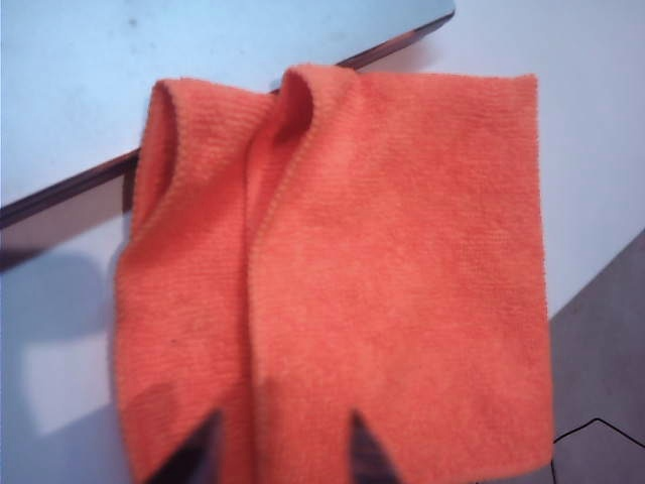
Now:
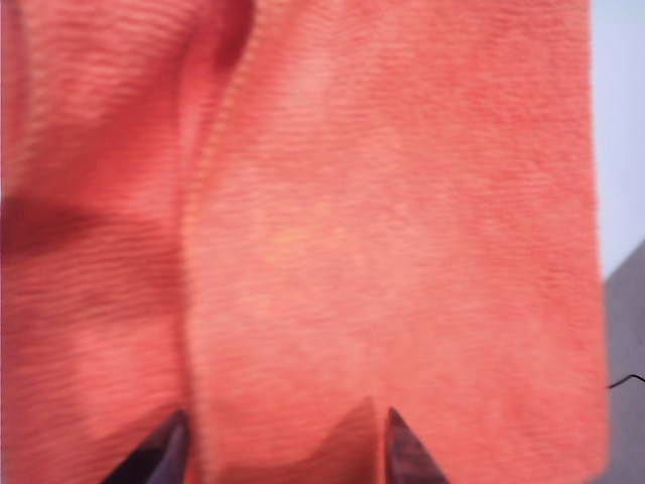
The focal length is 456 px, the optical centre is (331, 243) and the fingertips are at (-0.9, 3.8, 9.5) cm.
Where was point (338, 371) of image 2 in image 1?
[353, 365]
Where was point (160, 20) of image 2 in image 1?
[249, 117]
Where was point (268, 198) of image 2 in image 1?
[307, 237]
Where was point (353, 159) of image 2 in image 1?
[366, 212]
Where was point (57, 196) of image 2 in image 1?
[175, 228]
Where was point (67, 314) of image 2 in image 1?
[165, 311]
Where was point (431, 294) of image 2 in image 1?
[421, 315]
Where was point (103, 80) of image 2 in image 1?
[214, 155]
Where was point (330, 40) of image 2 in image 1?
[353, 129]
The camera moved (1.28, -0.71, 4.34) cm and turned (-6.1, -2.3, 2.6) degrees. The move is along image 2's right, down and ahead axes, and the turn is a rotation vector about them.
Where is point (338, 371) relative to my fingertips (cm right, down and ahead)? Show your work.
In image 1: (353, 365)
Lens distortion: small
Without the rotation = (353, 365) rotated by (6.1, 2.3, -2.6) degrees = (375, 313)
Parallax in y = 313 − 371 = -58 px
Pixels from centre = 313 − 243 = 70 px
Depth = (focal length × move down − pixels from centre × move ahead) / parallax = (456 × (-0.71) − 70 × 4.34) / (-58) = (-323.76 − 303.8) / (-58) = -627.56 / (-58) = 10.8 cm
Right of the camera = (x − centre x) × depth / focal length = (338 − 331) × 10.8 / 456 = 0.2 cm
Down from the camera = (y − centre y) × depth / focal length = (371 − 243) × 10.8 / 456 = 3.0 cm
From the fingertips = (right, down, depth) − fingertips = (0.2, 3.0, 10.8) − (-0.9, 3.8, 9.5) = (1.1, -0.8, 1.3) cm
Would closing now pinch that exact spot? no
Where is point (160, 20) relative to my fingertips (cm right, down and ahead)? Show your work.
In image 1: (249, 117)
Lens distortion: small
Without the rotation = (249, 117) rotated by (6.1, 2.3, -2.6) degrees = (258, 68)
Parallax in x = 258 − 160 = 98 px
Pixels from centre = 258 − 331 = -73 px
Depth = (focal length × move right − pixels from centre × move ahead) / parallax = (456 × 1.28 − (-73) × 4.34) / 98 = (583.68 − (-316.82)) / 98 = 900.5 / 98 = 9.2 cm
Right of the camera = (x − centre x) × depth / focal length = (160 − 331) × 9.2 / 456 = -3.4 cm
Down from the camera = (y − centre y) × depth / focal length = (20 − 243) × 9.2 / 456 = -4.5 cm
From the fingertips = (right, down, depth) − fingertips = (-3.4, -4.5, 9.2) − (-0.9, 3.8, 9.5) = (-2.5, -8.3, -0.3) cm
Would closing now pinch that exact spot? no
